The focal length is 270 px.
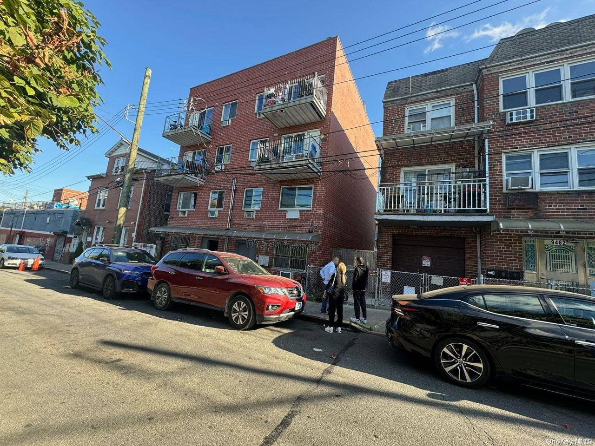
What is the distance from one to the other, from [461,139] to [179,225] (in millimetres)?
16106

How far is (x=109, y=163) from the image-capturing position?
78.0 ft

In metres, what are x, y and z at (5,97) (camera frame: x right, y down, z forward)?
(-3.33, -1.43, 3.04)

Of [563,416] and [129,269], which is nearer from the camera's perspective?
[563,416]

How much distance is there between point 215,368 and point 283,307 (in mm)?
2428

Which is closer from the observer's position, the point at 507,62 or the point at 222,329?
the point at 222,329

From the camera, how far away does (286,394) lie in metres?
3.40

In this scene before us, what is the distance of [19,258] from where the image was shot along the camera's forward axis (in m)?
16.5

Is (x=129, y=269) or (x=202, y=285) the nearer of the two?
(x=202, y=285)

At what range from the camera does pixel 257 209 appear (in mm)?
14469

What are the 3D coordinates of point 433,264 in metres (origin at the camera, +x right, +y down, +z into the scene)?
(5.33, 1.62, 10.42)

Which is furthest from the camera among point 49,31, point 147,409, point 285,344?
point 285,344

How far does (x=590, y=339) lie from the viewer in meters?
3.40

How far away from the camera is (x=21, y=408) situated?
2793 millimetres

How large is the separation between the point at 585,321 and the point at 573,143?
8.22 metres

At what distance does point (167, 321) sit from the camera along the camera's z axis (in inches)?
255

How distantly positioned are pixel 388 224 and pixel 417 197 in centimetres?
150

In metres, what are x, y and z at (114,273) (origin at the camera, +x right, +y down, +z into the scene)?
(-5.94, 1.64, 8.66)

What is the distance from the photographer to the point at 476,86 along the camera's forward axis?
11.1 metres

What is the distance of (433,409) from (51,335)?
21.6ft

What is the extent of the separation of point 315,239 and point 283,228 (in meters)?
2.21

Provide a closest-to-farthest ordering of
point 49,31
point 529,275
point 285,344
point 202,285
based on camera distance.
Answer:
point 49,31
point 285,344
point 202,285
point 529,275

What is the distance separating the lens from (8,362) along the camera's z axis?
385 cm
